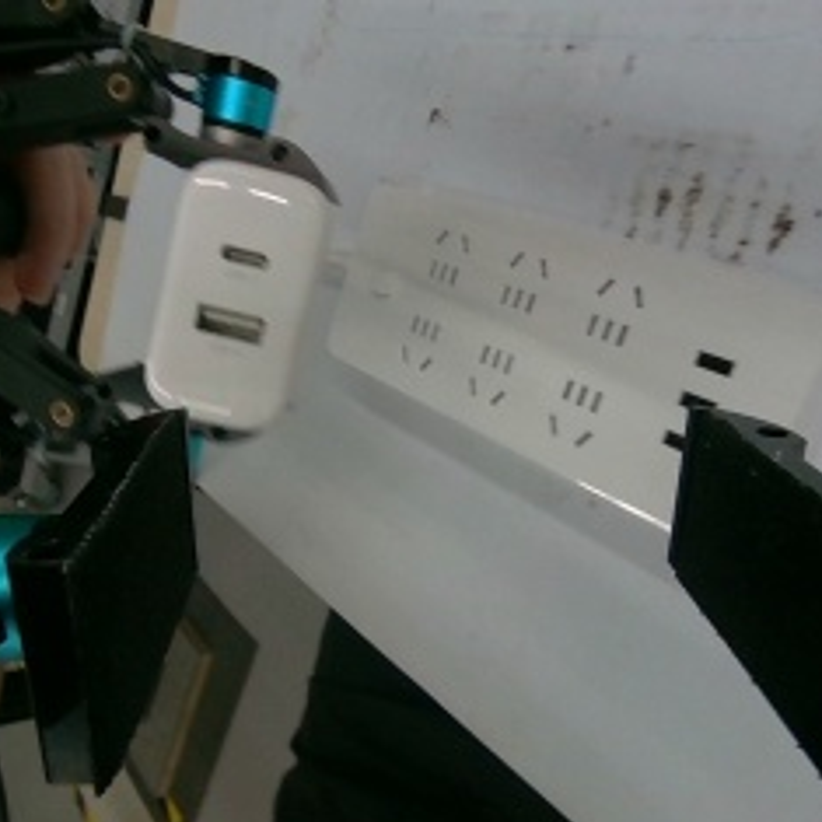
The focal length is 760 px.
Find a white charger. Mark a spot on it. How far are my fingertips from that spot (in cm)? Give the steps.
Where the fingertips would meet: at (415, 463), depth ≈ 11.2 cm
White charger: at (246, 253), depth ≈ 15.8 cm
Ahead = object depth - fingertip depth = 15.8 - 11.2 = 4.6 cm
Right of the fingertips ≈ -3.1 cm
Down from the fingertips ≈ -4.1 cm
Distance = √(ahead² + right² + down²) = √(4.6² + (-3.1)² + (-4.1)²) = 6.9 cm
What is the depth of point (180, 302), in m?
0.160
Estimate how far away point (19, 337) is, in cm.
17.5
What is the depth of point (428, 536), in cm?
36.6
